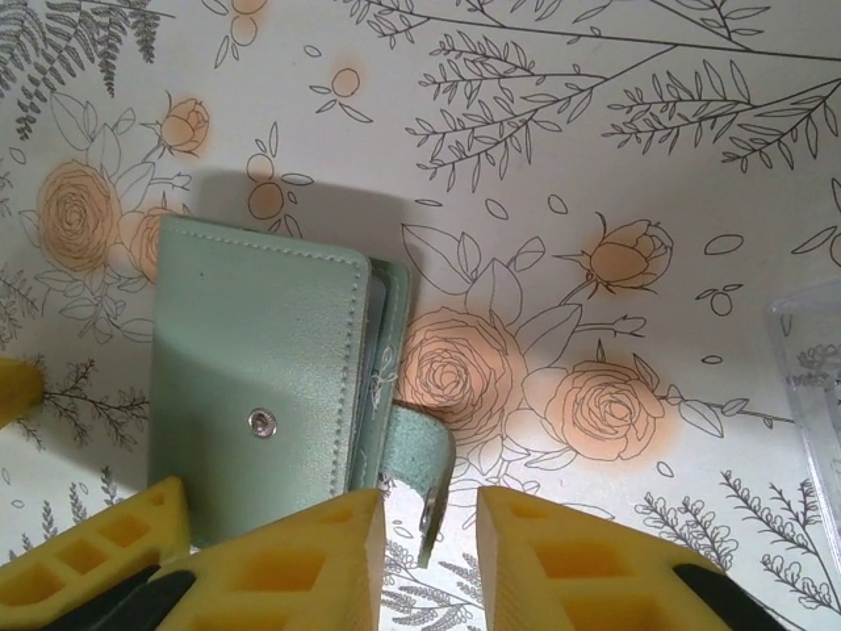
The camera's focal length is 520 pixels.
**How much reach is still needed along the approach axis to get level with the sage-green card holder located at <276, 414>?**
4.6 cm

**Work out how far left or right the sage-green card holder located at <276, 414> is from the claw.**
4.1 cm left

